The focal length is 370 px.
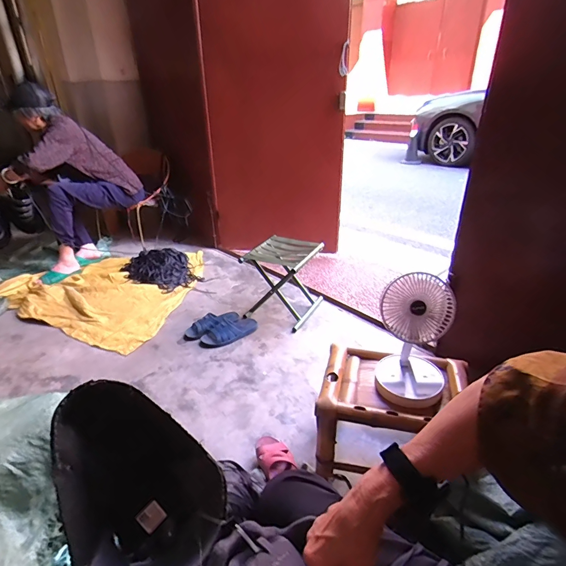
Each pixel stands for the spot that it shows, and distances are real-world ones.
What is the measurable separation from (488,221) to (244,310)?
1.058 metres

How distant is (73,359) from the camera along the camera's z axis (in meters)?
1.446

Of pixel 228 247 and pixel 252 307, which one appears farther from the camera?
pixel 228 247

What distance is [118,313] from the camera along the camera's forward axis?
5.700 ft

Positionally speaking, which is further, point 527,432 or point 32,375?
point 32,375

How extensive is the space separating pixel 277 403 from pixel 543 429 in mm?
988

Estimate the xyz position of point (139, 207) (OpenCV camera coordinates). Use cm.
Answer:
(-91.4, -48.4, 234.9)

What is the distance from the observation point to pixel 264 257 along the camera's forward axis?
63.77 inches

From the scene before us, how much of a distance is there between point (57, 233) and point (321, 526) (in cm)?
217.3

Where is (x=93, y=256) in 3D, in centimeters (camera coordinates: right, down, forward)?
(-116.9, -16.4, 227.3)

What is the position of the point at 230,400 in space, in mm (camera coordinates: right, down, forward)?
(-173, 388, 1216)

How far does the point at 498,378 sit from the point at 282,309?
1384 mm

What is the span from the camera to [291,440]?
1.083 meters

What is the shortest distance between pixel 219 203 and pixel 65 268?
38.20 inches

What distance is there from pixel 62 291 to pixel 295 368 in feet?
4.421

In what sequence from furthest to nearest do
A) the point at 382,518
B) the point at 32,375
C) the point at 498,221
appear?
the point at 32,375 → the point at 498,221 → the point at 382,518

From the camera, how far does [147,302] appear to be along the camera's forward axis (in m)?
1.828

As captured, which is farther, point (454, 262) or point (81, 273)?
point (81, 273)

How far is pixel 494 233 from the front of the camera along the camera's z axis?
4.184ft

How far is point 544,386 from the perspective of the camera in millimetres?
309

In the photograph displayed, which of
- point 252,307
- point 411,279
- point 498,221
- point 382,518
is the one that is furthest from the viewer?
point 252,307

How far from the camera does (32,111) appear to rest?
1940mm

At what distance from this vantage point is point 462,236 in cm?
134.6
